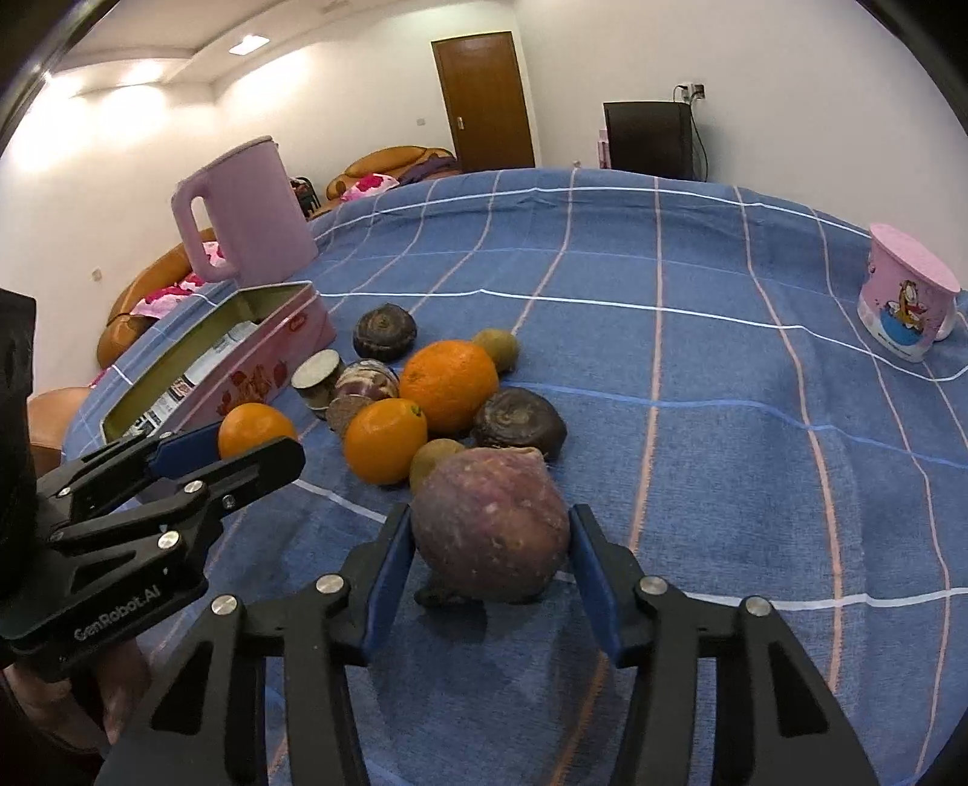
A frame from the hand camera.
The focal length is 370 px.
range to the orange at (385, 438) (mm): 142
true width of the large purple-brown fruit at (489, 519) (mm): 44
